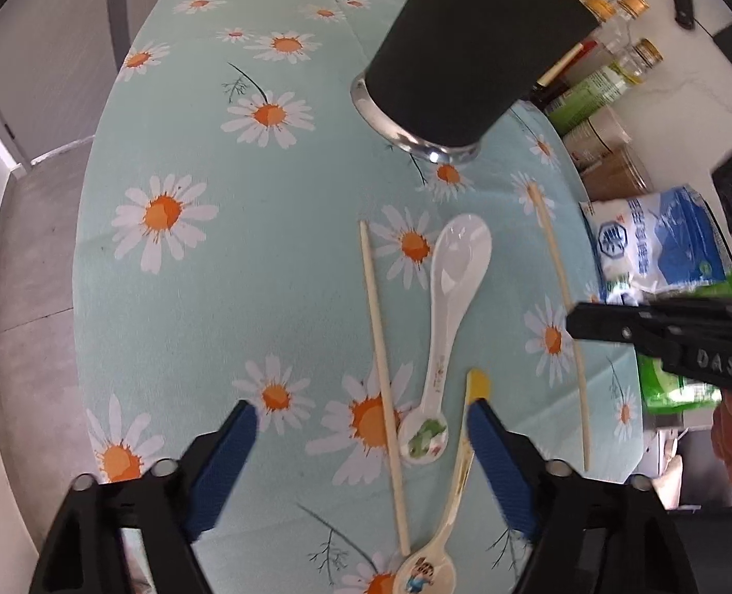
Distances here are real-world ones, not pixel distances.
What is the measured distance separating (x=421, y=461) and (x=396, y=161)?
191mm

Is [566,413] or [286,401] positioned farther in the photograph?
[566,413]

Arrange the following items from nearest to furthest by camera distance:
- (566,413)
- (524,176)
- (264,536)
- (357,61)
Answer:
(264,536) < (566,413) < (357,61) < (524,176)

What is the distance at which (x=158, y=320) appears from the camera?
13.2 centimetres

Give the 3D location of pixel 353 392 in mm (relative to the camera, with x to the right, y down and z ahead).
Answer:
(-6, 48, 156)

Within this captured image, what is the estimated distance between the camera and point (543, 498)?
59mm

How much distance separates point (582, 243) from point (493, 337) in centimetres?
18.0

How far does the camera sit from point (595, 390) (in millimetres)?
226

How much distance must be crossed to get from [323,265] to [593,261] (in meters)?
0.28

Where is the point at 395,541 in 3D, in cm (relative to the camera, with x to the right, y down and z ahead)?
(1.7, 13.4, 13.8)

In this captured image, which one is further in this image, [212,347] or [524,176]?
[524,176]

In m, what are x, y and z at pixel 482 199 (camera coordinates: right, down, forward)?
(0.090, -0.077, 0.229)

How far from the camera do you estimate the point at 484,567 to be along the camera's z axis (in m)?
0.15

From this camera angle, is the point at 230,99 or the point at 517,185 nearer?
the point at 230,99

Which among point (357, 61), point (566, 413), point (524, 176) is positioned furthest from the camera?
point (524, 176)

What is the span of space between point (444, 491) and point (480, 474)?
28 mm

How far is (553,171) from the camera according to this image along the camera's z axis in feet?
0.95

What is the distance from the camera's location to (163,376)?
0.13 meters

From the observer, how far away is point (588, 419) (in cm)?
21.4

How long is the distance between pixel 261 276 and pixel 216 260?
0.03 meters

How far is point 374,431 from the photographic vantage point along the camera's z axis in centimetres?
15.4

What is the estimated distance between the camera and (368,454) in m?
0.15

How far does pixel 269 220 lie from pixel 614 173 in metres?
0.36
